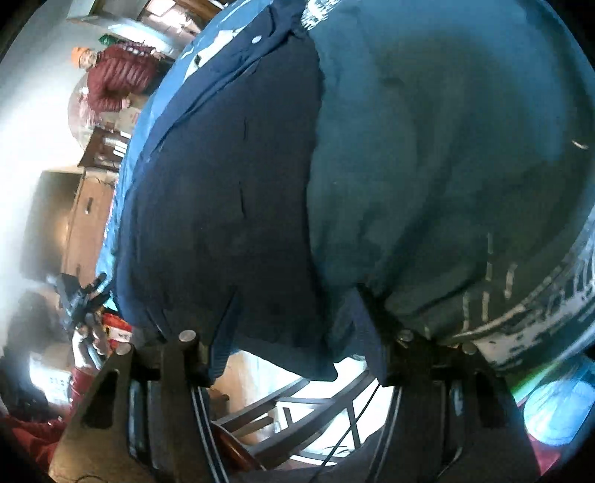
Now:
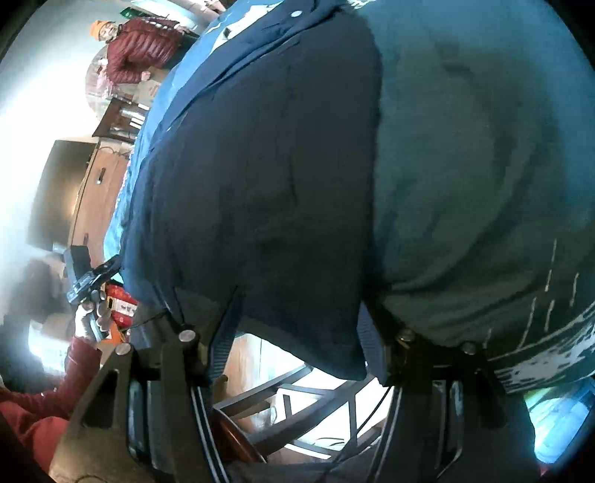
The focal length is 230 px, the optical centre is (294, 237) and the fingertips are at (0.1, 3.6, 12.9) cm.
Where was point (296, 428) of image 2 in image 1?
[298, 435]
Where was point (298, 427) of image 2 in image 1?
[300, 434]
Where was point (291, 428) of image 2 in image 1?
[293, 436]
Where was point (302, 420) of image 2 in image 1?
[303, 427]
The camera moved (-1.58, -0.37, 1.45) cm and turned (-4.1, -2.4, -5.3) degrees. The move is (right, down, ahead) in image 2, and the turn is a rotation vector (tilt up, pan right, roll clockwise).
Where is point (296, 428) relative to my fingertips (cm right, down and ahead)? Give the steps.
Same point in image 1: (298, 435)
Lens distortion: too large to triangulate
Depth by eye ≈ 24.6 cm
Right of the camera ≈ 0.4 cm
Down from the camera ≈ 27.4 cm
From the fingertips = (right, down, depth) - fingertips = (0.4, 27.4, 24.6) - (0.1, 3.6, 12.9) = (0.3, 23.8, 11.7) cm
Between the fingers? no
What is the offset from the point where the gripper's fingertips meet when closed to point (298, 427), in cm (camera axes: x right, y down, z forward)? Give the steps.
Same point in image 1: (300, 434)
Lens distortion: too large to triangulate
Depth by eye ≈ 24.8 cm
Right of the camera ≈ 0.6 cm
Down from the camera ≈ 27.4 cm
From the fingertips = (right, down, depth) - fingertips = (0.6, 27.4, 24.8) - (0.1, 3.6, 12.9) = (0.5, 23.8, 11.9) cm
Between the fingers? no
